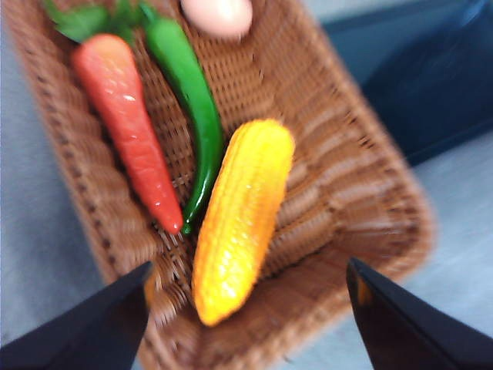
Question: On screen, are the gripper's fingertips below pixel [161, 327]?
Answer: No.

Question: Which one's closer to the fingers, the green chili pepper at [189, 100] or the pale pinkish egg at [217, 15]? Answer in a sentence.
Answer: Relative to the fingertips, the closer of the green chili pepper at [189, 100] and the pale pinkish egg at [217, 15] is the green chili pepper.

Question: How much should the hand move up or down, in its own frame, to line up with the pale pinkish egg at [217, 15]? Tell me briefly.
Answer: The gripper should go 0.100 m up.

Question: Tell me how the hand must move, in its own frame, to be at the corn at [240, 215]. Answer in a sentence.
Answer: Shift 0.008 m to the left, 0.023 m down and 0.093 m forward.

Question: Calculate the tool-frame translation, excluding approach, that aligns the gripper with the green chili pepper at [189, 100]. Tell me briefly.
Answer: You'd move 0.047 m to the left and 0.040 m up.

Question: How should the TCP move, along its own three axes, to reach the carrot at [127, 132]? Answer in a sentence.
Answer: Go 0.084 m to the left, 0.022 m up and 0.127 m forward.

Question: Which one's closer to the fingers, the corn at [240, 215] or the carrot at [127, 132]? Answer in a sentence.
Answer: Relative to the fingertips, the closer of the corn at [240, 215] and the carrot at [127, 132] is the corn.

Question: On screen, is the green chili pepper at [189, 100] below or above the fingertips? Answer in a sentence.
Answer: The green chili pepper at [189, 100] appears above the fingertips in the photo.

